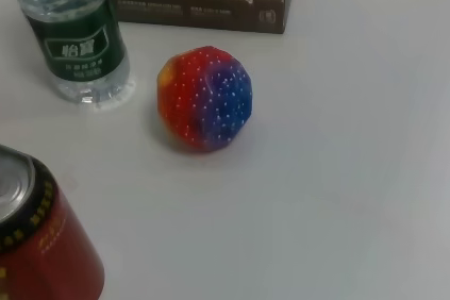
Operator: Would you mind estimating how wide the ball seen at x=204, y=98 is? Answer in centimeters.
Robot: Approx. 6.4 centimeters.
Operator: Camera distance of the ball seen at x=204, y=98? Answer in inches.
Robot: Approx. 16.6 inches.
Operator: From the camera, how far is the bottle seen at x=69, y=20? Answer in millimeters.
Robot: Approx. 433 millimeters.
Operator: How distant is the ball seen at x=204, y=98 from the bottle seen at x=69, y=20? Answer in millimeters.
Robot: Approx. 107 millimeters.
